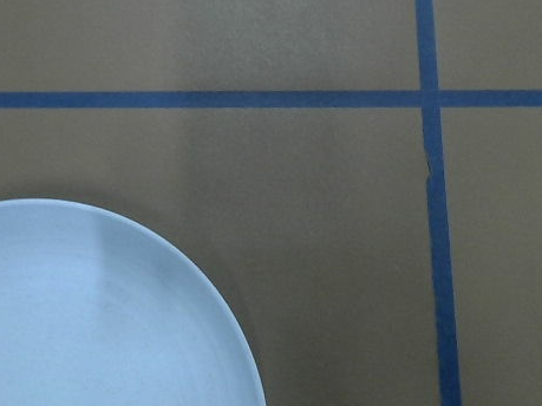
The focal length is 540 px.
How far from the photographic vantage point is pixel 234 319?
25.8 centimetres

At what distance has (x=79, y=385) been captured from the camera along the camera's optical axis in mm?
272

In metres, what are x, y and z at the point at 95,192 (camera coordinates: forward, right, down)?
(0.298, -0.098, -0.006)

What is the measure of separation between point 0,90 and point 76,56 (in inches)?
1.90

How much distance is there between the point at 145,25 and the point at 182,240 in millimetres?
132

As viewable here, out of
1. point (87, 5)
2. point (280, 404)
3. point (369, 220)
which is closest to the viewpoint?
point (280, 404)

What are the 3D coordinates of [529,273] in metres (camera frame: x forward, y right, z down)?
(0.294, 0.134, 0.037)

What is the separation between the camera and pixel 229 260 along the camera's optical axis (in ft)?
0.96

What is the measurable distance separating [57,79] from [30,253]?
0.10 meters

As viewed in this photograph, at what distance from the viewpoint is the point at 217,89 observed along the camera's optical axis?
311 millimetres

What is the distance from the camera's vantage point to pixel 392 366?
0.926 feet

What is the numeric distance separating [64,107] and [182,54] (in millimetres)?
75

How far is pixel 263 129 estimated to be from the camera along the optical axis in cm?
30.7

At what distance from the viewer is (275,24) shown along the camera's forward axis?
1.052 feet

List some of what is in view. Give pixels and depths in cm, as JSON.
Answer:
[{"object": "blue plate", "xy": [45, 345], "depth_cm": 27.5}]

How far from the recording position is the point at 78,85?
0.31m

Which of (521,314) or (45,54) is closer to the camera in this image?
(521,314)

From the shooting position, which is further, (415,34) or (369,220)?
(415,34)
